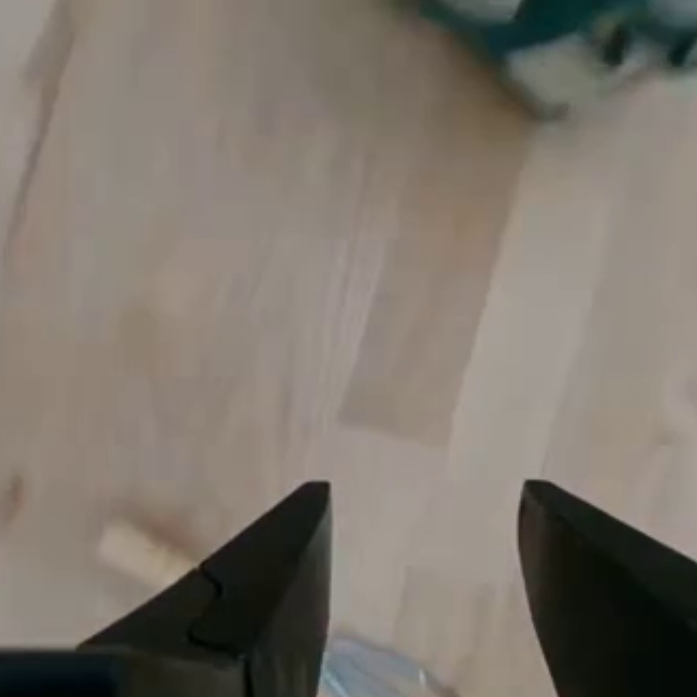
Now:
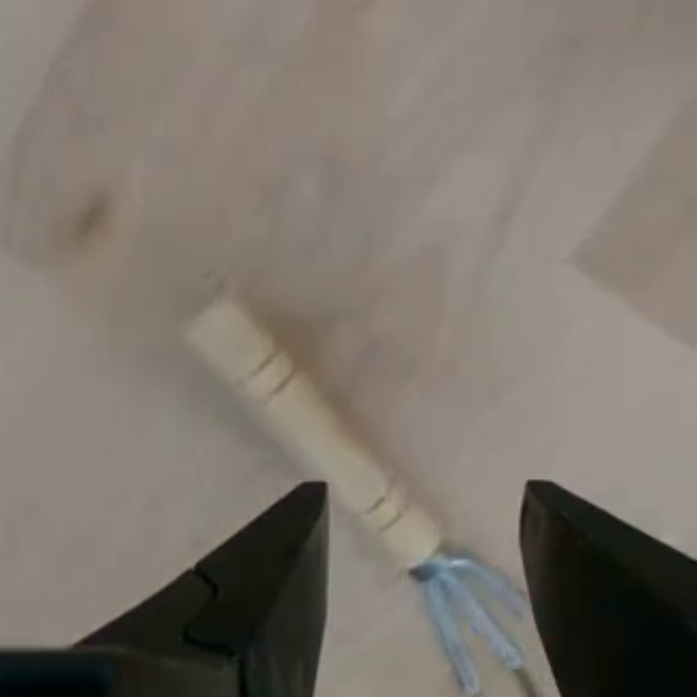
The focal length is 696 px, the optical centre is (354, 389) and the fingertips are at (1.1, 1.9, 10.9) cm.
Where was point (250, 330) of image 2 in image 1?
[135, 534]
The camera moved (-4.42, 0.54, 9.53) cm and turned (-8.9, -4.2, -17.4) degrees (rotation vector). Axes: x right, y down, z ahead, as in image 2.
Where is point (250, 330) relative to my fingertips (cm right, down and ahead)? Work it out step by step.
In image 1: (135, 534)
Lens distortion: small
Corrected for the turn = (135, 534) rotated by (8.9, 4.2, 17.4) degrees = (176, 362)
Disparity in x = 176 - 250 = -74 px
Pixels from centre = 176 - 354 = -178 px
Depth = (focal length * move right - pixels from centre * move ahead) / disparity = (696 * (-4.42) - (-178) * 9.53) / (-74) = (-3076.32 - (-1696.34)) / (-74) = -1379.98 / (-74) = 18.6 cm
Right of the camera = (x - centre x) * depth / focal length = (250 - 354) * 18.6 / 696 = -2.8 cm
Down from the camera = (y - centre y) * depth / focal length = (330 - 389) * 18.6 / 696 = -1.6 cm
From the fingertips = (right, down, depth) - fingertips = (-2.8, -1.6, 18.6) - (1.1, 1.9, 10.9) = (-3.9, -3.5, 7.7) cm
Between the fingers? no
